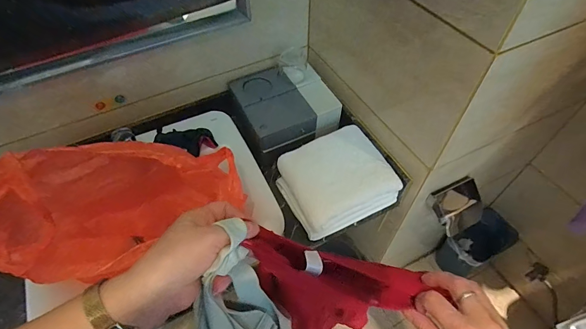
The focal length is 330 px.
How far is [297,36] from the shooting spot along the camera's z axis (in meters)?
1.03

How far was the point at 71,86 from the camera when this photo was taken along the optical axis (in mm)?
812

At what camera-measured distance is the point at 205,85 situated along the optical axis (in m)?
1.02

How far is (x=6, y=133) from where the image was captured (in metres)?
0.82

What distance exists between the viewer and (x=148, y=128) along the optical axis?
3.217ft

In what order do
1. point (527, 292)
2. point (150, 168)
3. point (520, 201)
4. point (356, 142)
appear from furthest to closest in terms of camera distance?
point (527, 292) → point (520, 201) → point (356, 142) → point (150, 168)

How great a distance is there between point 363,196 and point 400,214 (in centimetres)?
19.8

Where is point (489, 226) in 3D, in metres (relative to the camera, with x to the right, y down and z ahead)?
(0.797, 0.251, 1.357)

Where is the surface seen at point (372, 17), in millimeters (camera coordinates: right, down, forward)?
(177, -329, 747)

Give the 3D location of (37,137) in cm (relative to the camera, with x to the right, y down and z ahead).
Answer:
(-67.8, -7.2, 86.6)

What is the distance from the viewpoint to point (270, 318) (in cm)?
37.9

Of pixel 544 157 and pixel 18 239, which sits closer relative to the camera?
pixel 18 239

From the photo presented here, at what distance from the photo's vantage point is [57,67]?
29.84 inches

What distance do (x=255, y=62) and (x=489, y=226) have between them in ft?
3.69

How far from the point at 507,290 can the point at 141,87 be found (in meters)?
1.58

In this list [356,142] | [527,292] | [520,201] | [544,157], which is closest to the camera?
[356,142]

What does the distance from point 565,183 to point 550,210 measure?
119mm

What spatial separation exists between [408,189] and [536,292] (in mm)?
940

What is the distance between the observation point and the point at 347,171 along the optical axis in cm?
82.7

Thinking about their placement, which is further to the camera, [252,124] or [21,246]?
[252,124]

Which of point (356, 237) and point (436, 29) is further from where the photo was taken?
point (356, 237)

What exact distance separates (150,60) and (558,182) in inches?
51.84

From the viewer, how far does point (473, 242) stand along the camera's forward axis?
4.629 feet
